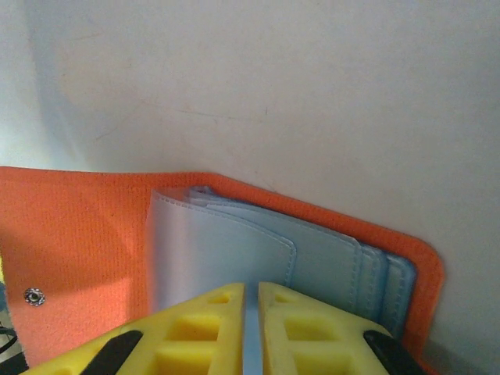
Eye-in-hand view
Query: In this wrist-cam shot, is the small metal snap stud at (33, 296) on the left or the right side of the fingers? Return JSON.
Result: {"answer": "left"}
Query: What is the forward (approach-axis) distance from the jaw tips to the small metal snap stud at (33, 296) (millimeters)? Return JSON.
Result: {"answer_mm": 28}
